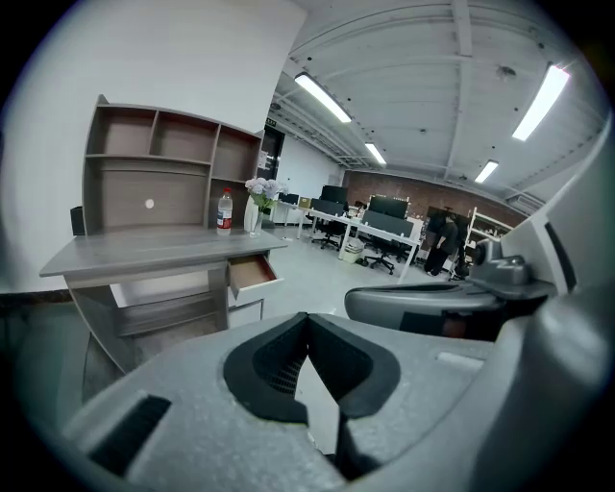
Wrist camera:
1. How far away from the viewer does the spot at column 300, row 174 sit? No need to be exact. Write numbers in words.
Fourteen feet
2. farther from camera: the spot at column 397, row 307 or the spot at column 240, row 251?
The spot at column 240, row 251
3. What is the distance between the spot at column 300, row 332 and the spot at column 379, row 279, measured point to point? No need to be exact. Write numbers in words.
Eight feet
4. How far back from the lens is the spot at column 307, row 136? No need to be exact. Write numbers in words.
Twelve feet
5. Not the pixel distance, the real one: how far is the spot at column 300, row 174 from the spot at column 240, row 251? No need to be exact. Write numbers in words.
Fourteen feet
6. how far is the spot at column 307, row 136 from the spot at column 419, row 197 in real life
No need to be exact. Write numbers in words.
Thirteen feet
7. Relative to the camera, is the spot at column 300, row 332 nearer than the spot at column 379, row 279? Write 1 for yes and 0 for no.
1
